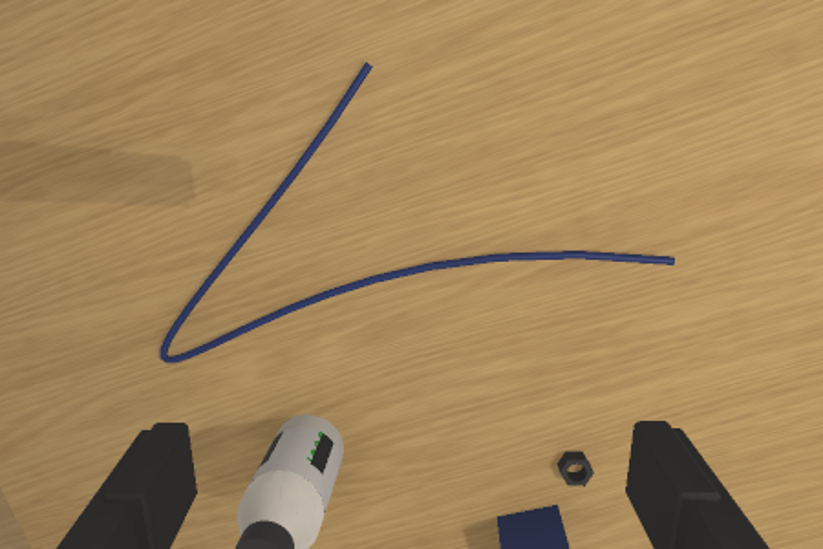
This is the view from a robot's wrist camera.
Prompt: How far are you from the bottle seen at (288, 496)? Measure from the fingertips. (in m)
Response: 0.224 metres

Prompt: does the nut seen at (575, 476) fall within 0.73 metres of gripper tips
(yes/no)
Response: yes

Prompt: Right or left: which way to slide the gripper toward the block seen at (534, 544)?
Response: right

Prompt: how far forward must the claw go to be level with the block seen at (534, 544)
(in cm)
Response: 18.2 centimetres

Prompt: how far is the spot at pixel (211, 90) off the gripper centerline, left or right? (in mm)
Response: left by 124 millimetres

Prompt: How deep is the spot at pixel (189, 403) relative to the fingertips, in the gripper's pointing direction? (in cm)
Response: 23.8 centimetres

